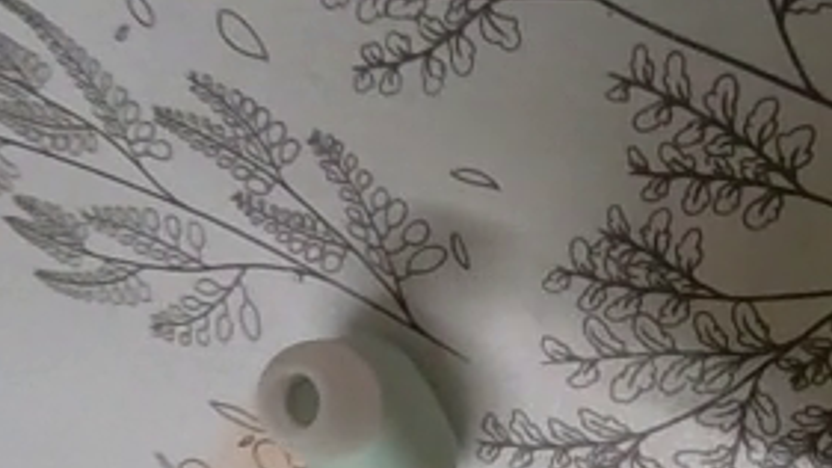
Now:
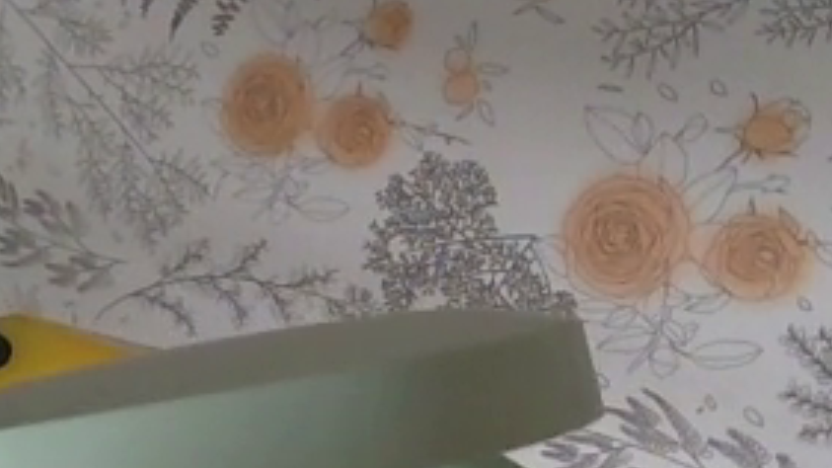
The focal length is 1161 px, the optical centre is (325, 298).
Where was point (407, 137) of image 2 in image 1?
out of view
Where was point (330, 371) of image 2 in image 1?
moved
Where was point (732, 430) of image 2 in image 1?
[199, 81]
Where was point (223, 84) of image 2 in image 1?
out of view
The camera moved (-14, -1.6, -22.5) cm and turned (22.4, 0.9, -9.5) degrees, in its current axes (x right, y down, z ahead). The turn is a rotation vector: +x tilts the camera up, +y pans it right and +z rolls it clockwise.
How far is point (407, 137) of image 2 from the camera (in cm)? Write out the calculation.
In image 1: out of view, so can't triangulate
Depth by eye ≈ 41.3 cm
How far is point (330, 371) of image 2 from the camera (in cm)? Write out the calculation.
In image 1: it moved, so can't triangulate
Depth by eye ≈ 7.7 cm
